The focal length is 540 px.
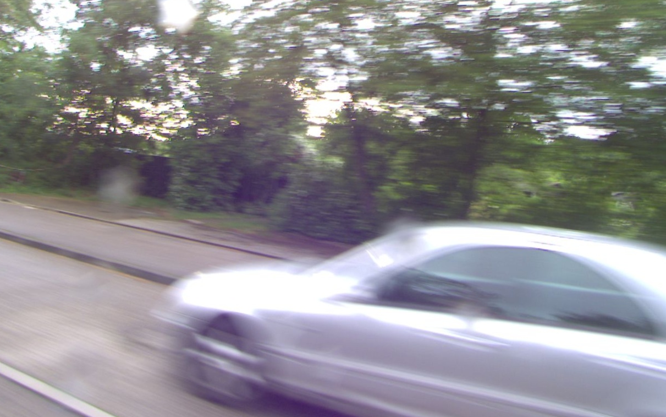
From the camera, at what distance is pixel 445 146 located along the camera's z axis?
15292 mm

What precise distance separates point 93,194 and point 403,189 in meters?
13.3

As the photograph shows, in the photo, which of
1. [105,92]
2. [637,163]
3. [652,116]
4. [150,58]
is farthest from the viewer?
[150,58]

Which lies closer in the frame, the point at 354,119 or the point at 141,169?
the point at 354,119

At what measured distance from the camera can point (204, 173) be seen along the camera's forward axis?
66.5 feet

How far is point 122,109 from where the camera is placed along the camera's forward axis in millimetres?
25060

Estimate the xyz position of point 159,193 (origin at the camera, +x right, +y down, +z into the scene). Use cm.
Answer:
(-841, -68, 2558)

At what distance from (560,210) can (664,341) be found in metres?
14.0

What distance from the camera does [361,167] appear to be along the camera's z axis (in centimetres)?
1610

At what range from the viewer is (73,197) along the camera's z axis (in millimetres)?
20919

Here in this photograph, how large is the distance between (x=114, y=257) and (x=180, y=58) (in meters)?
14.8

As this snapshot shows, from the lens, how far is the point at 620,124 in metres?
12.0

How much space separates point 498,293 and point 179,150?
18.6 m

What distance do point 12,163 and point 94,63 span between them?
796 centimetres

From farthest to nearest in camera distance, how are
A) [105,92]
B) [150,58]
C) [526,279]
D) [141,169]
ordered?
[150,58]
[141,169]
[105,92]
[526,279]

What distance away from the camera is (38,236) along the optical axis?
865cm

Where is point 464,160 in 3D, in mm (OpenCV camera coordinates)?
(3571, -1288, 15167)

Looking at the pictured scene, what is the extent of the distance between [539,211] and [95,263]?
1091 centimetres

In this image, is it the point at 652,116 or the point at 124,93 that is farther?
the point at 124,93

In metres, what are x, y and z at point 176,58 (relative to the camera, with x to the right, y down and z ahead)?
(-6.30, -5.80, 21.17)

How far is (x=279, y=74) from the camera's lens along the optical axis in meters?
12.4

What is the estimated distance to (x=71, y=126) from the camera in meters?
20.8

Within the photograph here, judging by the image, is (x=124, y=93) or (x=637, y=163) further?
(x=124, y=93)
